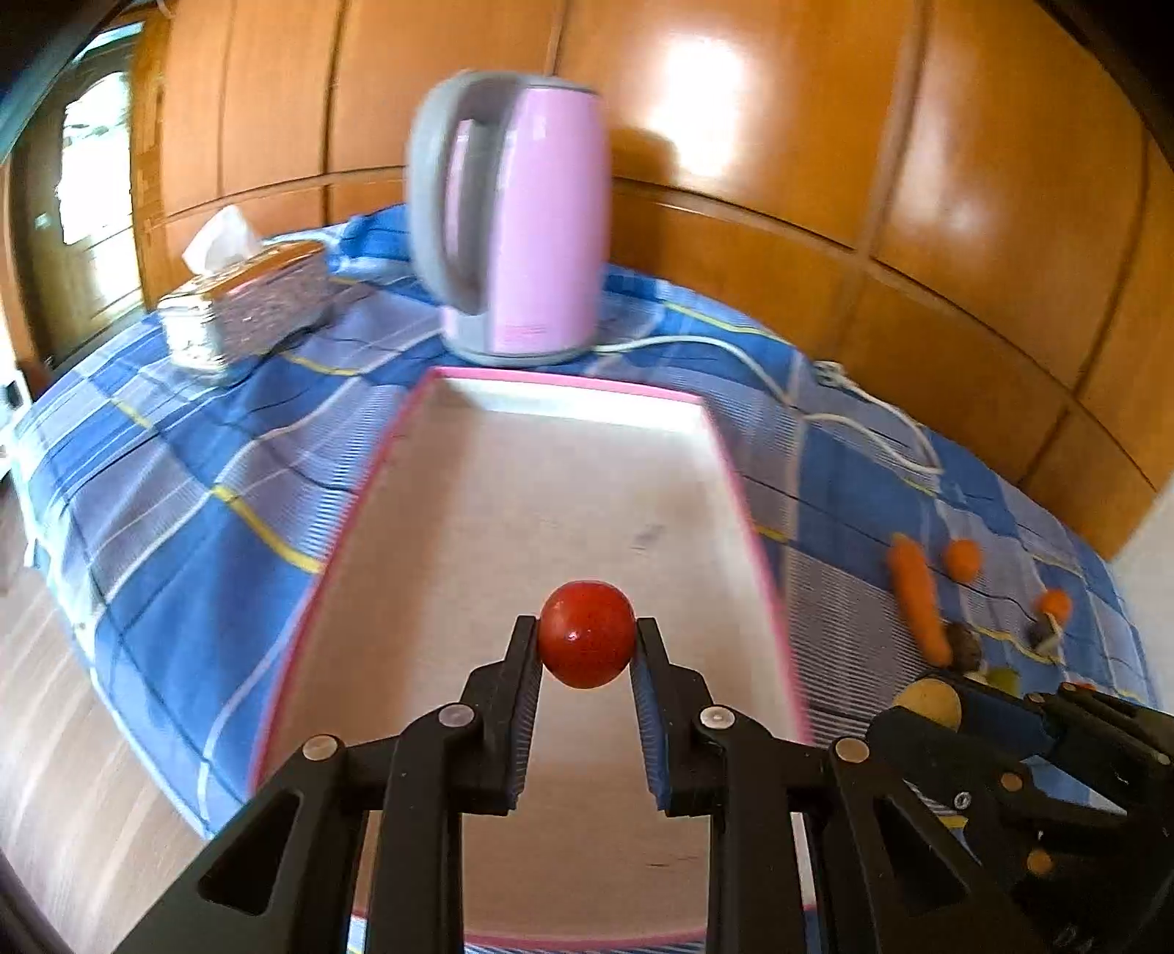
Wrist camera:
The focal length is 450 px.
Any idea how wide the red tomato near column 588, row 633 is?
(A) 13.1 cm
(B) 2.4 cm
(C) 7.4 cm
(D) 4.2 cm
B
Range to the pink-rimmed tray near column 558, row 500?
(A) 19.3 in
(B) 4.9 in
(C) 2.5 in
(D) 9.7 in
D
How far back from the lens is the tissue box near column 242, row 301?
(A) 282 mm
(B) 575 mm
A
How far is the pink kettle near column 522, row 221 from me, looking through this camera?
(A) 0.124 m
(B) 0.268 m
B
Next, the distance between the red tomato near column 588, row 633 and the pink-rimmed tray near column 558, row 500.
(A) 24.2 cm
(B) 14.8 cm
B
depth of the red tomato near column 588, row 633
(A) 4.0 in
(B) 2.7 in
A
